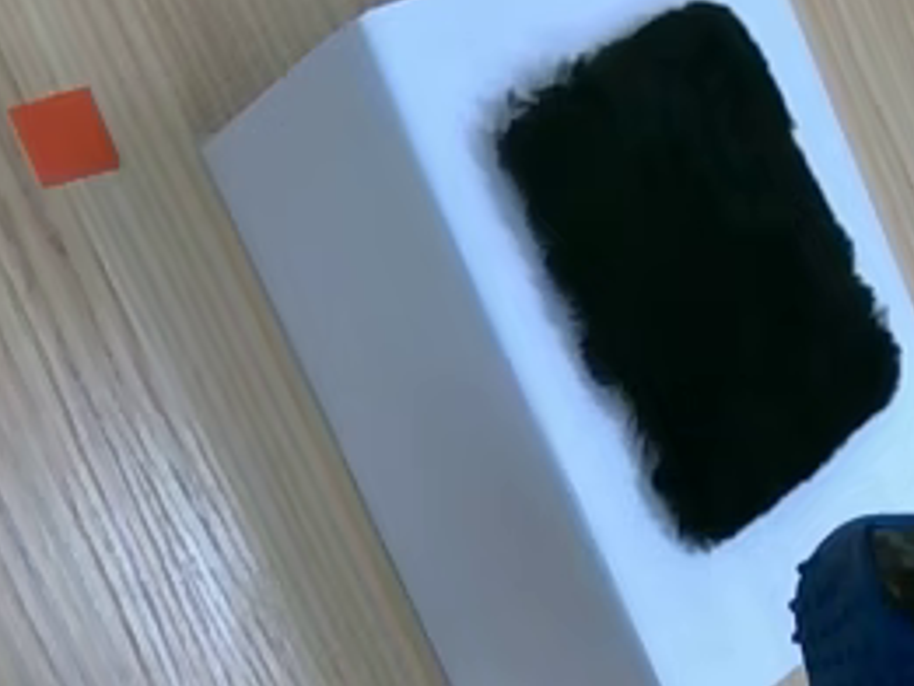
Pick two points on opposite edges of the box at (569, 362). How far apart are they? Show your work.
Physical span ≈ 12.8 cm
Opposite edges: (344, 458), (880, 232)
Span in pixels = √((880 - 344)² + (458 - 232)²) = 582 px
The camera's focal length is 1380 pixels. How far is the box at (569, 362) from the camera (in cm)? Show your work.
Distance = focal length · physical span / span in pixels = 1380 · 12.8 / 582 = 30.4 cm
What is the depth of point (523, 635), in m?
0.30
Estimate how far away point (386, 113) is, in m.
0.25
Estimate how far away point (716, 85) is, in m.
0.28
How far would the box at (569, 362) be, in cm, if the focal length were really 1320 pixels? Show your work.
Distance = focal length · physical span / span in pixels = 1320 · 12.8 / 582 = 29.0 cm
